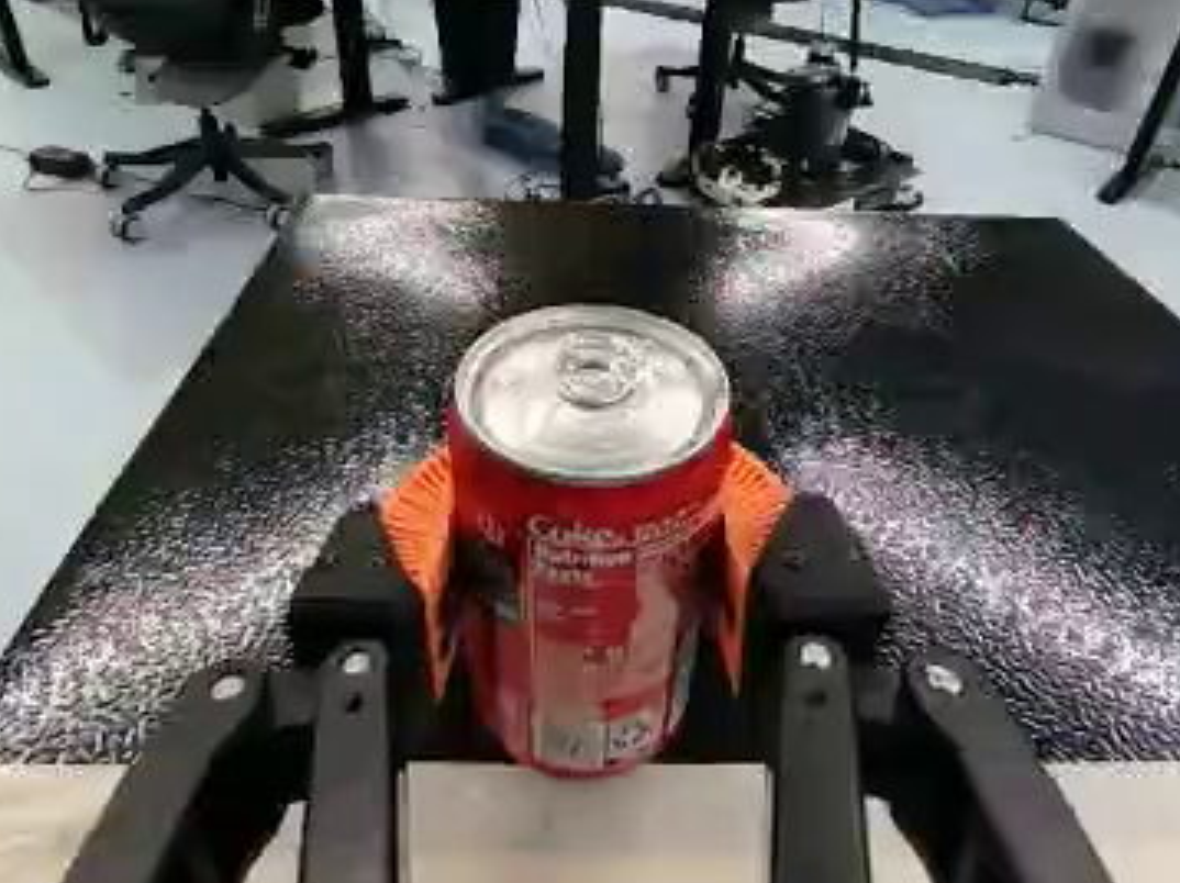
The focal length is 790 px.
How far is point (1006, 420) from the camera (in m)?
0.322
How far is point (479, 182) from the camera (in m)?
2.477
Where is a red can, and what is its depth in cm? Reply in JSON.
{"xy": [591, 420], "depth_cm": 15.9}
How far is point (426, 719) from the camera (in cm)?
14.2
